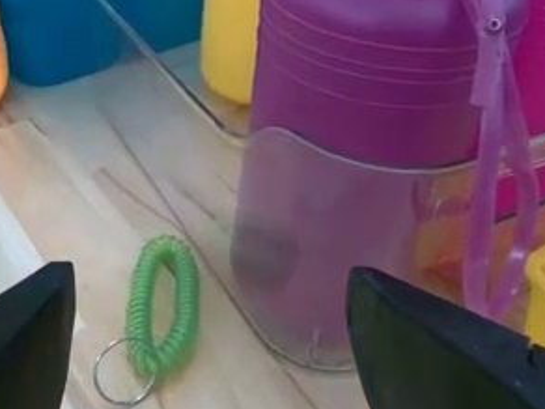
From the viewpoint of this photo, point (389,352) is 94 mm away.
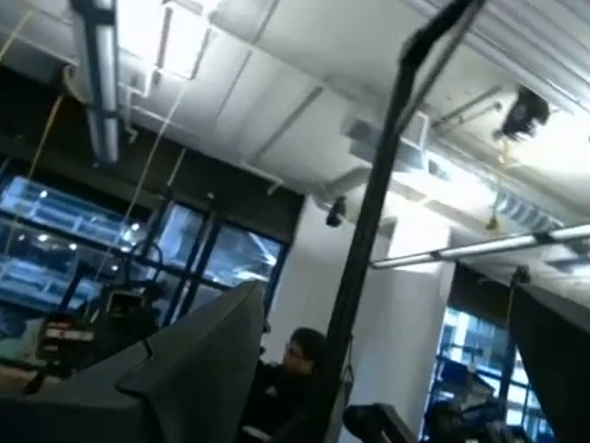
From the viewpoint of this photo, point (229,138) is 3467 mm away.
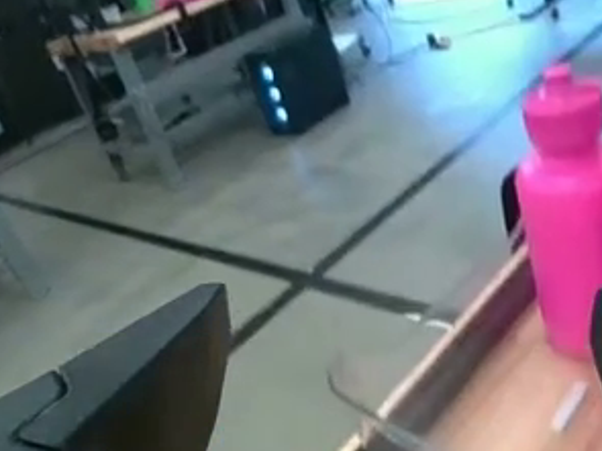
From the viewpoint of this photo, point (403,303) is 2078 mm away.
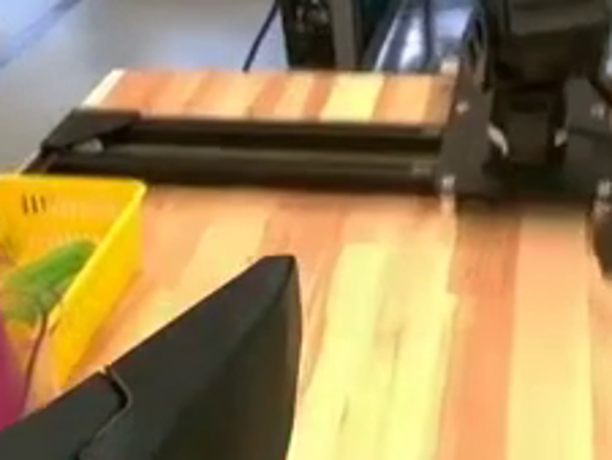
From the viewpoint of this photo, point (58,96) is 2820 mm away.
